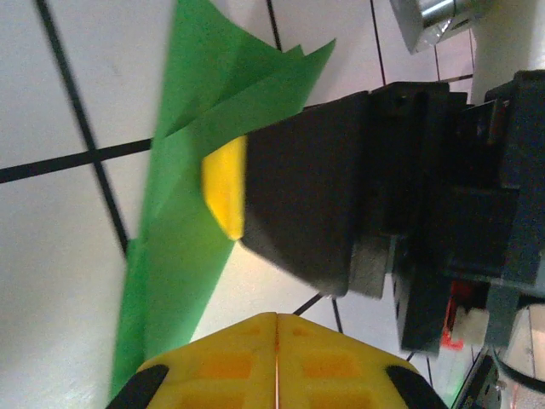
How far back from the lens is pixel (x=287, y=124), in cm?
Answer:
9.6
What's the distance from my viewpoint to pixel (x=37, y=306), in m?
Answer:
0.101
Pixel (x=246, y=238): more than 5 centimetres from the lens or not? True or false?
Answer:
true
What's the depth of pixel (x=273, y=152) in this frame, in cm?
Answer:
9.9
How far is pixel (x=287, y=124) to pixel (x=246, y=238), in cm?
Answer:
3.8
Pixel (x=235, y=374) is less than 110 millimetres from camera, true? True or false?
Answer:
true
